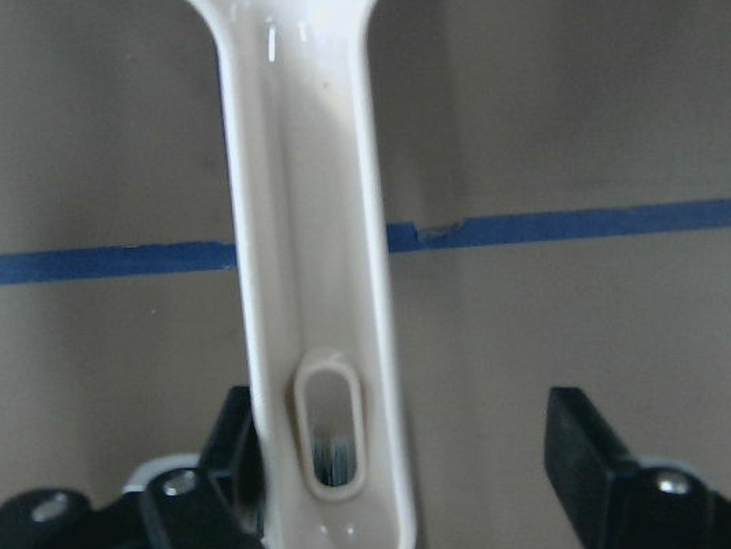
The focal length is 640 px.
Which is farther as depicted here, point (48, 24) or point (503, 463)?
point (503, 463)

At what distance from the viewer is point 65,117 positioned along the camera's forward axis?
0.625ft

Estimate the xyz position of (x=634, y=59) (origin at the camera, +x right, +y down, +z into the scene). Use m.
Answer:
(0.086, -0.068, 0.203)

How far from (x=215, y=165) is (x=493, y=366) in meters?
0.114

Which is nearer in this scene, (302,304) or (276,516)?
(276,516)

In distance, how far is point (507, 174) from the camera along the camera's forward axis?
0.207 meters

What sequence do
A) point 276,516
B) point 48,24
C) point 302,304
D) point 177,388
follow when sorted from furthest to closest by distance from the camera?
point 177,388
point 48,24
point 302,304
point 276,516

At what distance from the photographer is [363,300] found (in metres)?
0.163

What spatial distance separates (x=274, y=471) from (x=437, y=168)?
109 millimetres

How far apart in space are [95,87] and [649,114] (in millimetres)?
174

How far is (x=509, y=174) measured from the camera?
0.678 ft

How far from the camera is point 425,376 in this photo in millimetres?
217

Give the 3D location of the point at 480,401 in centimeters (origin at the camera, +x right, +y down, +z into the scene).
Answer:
(4.0, 4.4, 22.0)

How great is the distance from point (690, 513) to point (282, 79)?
13.3 cm

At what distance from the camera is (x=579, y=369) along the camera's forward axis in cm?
22.2

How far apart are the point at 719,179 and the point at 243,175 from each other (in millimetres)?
159

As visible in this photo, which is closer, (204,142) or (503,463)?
(204,142)

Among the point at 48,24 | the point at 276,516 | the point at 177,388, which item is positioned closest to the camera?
the point at 276,516

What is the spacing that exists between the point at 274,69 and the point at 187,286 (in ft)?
0.250

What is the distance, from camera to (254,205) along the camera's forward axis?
0.157m

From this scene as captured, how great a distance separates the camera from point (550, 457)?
0.142m

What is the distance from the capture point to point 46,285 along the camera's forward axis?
0.200 meters

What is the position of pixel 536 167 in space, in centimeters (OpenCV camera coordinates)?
(5.6, -3.5, 20.7)
